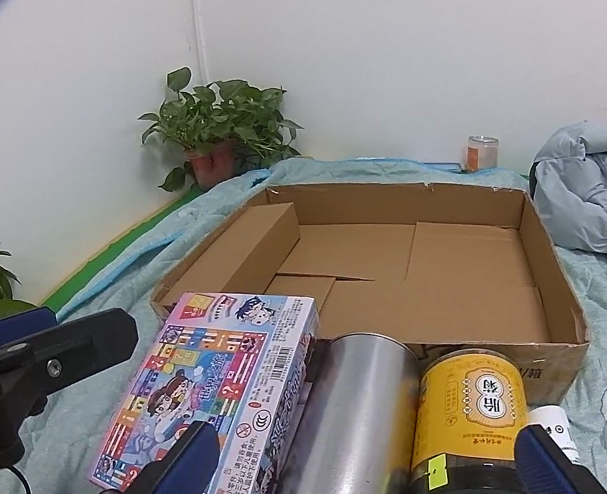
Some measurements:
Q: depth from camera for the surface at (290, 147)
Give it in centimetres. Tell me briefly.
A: The surface at (290, 147) is at a depth of 110.7 cm.
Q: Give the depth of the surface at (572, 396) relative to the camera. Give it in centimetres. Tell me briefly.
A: The camera depth at the surface at (572, 396) is 23.4 cm.
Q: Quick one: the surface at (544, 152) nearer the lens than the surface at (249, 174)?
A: yes
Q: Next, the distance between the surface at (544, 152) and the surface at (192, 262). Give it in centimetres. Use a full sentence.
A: Going straight from the surface at (544, 152) to the surface at (192, 262) covers 64.6 cm.
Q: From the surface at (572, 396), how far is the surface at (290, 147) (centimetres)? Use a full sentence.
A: The surface at (572, 396) and the surface at (290, 147) are 102.6 cm apart.
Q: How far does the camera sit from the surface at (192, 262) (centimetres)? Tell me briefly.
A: The surface at (192, 262) sits 45.8 cm from the camera.
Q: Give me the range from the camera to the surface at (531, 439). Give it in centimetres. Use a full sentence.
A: Measured from the camera, the surface at (531, 439) is 7.6 cm away.
